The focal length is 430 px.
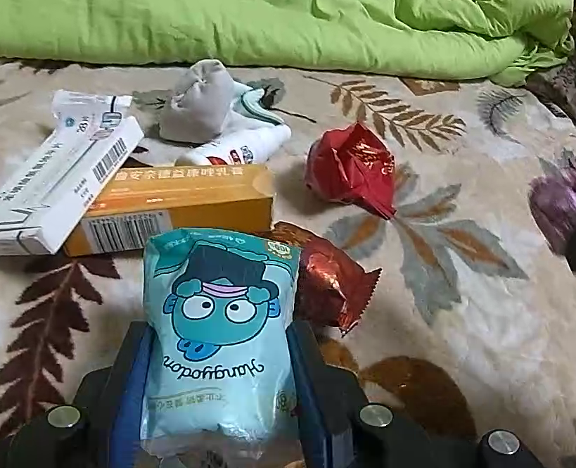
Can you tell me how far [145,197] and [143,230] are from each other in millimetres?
16

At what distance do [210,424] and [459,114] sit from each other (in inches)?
18.72

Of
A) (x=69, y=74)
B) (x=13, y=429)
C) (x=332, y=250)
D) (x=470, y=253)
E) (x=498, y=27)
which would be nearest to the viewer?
(x=13, y=429)

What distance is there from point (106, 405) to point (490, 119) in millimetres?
540

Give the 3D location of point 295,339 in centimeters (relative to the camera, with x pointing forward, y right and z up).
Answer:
(11.1, 0.2, -2.7)

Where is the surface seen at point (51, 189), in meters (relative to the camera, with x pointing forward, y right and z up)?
(0.170, -0.104, 0.019)

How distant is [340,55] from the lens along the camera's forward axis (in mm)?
463

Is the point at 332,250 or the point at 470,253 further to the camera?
the point at 470,253

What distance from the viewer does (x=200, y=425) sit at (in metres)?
0.09

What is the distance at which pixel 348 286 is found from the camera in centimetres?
19.5

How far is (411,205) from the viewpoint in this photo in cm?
30.0

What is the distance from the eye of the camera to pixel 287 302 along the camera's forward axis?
0.12 meters

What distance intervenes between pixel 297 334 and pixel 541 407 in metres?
0.16

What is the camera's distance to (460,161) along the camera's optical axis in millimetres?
366

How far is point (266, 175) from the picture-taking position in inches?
8.22

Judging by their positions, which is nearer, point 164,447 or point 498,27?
point 164,447

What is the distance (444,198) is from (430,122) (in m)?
0.13

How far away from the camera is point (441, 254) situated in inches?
10.44

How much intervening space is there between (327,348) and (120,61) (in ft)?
1.14

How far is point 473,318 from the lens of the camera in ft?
0.74

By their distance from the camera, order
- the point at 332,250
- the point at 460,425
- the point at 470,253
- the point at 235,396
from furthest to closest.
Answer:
the point at 470,253
the point at 332,250
the point at 460,425
the point at 235,396

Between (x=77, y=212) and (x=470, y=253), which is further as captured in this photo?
(x=470, y=253)

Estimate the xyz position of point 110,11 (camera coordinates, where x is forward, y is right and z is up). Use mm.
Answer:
(357, -167, 219)
